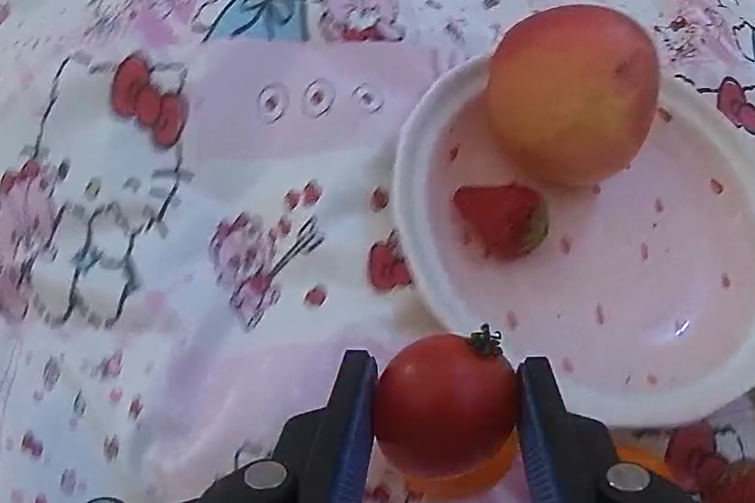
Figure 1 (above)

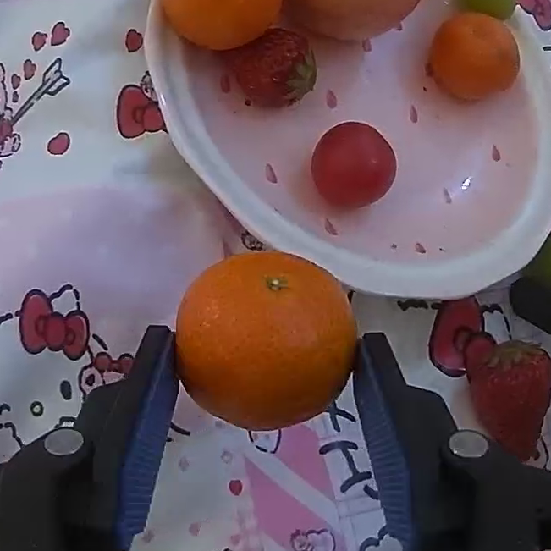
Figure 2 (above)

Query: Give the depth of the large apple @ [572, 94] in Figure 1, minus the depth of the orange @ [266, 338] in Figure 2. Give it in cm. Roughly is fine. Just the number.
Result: 10
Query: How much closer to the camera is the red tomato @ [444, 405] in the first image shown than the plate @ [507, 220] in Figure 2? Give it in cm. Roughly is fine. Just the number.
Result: 10
